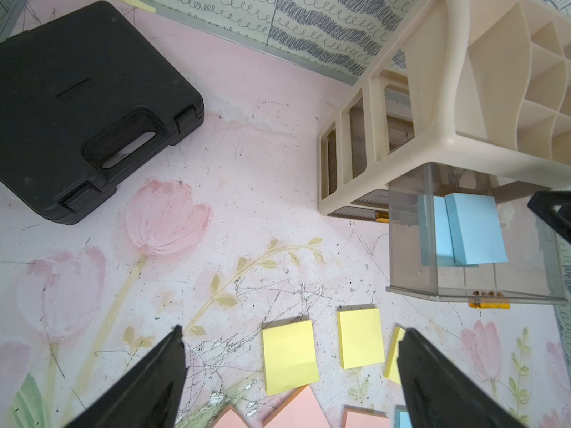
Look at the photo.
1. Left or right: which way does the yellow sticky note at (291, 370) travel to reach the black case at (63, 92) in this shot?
left
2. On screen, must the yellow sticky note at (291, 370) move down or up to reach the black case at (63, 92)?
up
